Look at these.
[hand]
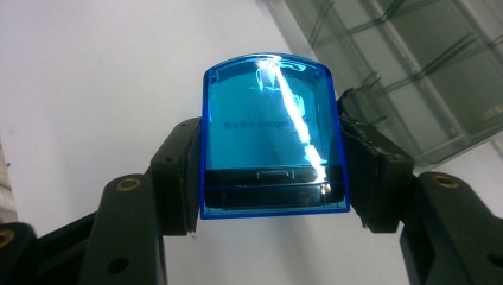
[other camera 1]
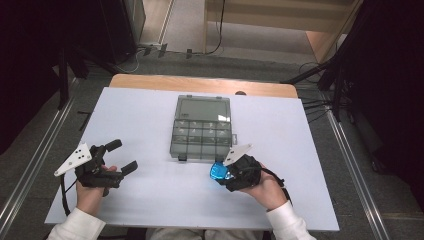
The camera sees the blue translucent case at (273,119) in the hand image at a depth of 8.9cm.
